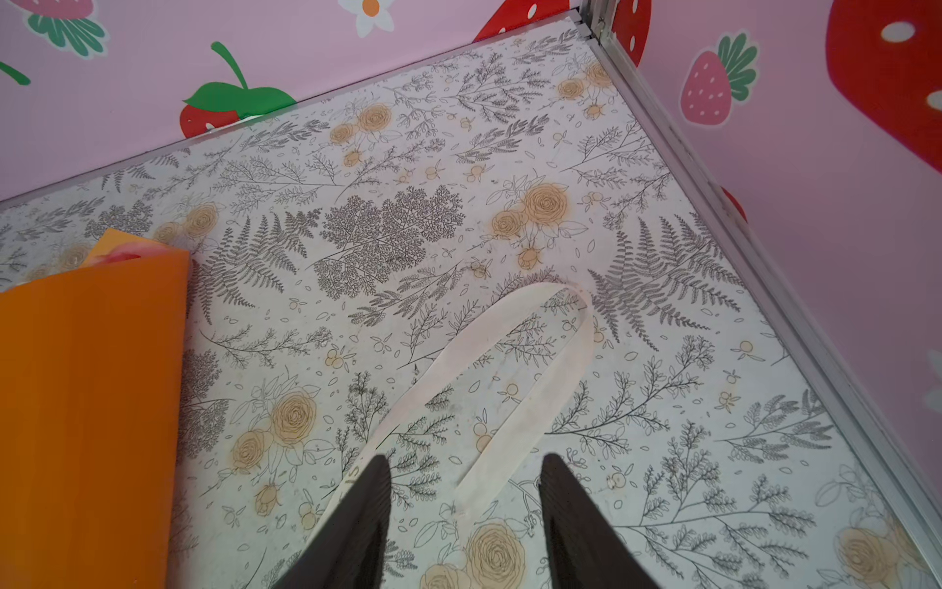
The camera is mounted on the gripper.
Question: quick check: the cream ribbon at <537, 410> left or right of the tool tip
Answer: right

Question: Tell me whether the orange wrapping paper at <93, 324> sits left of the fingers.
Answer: yes

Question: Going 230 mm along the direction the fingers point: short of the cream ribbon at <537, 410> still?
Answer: no

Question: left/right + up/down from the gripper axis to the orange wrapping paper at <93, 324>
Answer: left: 26.8 cm and down: 4.4 cm

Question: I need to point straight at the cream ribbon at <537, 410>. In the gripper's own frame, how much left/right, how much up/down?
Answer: right: 5.7 cm and down: 10.3 cm

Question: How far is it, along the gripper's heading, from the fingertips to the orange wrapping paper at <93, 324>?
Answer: 14.4 cm

